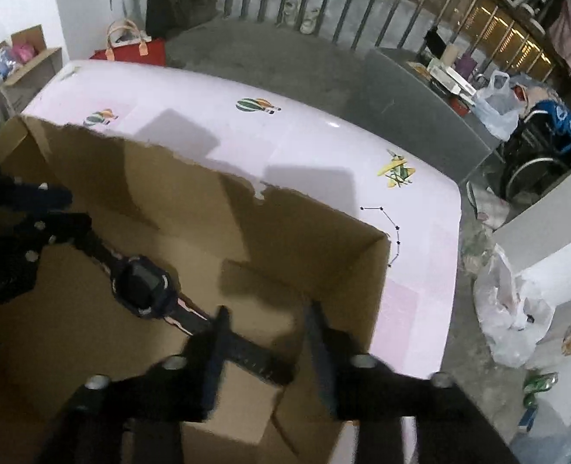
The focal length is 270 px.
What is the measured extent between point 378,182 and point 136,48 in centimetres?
112.6

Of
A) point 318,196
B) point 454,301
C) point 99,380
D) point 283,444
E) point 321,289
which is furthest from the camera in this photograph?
point 454,301

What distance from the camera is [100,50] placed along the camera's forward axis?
0.76m

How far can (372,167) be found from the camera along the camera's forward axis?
1.013 feet

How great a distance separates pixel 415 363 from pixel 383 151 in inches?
10.13

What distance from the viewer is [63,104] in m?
0.28

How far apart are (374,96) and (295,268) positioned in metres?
0.92

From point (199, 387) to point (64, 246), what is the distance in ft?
0.75

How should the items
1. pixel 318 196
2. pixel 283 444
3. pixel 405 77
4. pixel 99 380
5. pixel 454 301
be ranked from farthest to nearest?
pixel 454 301
pixel 405 77
pixel 318 196
pixel 283 444
pixel 99 380

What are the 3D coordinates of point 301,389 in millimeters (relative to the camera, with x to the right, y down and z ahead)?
(12, 100, 148)

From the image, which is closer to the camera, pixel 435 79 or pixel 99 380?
pixel 99 380

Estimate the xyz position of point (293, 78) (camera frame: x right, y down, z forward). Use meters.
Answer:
(0.055, -0.806, 1.239)

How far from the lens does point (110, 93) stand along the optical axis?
0.30 metres

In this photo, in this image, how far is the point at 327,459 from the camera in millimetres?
76

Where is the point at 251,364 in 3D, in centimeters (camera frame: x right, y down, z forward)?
(-2.5, 10.0, 18.4)

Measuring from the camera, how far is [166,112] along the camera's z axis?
0.30 meters

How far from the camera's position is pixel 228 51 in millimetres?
1280

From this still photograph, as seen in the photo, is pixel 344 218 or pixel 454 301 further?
pixel 454 301

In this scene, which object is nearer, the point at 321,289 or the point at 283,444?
the point at 283,444

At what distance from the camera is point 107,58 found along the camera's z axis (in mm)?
762

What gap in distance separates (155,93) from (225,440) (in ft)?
1.37

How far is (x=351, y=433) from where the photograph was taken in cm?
17.4

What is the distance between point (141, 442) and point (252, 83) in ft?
4.45
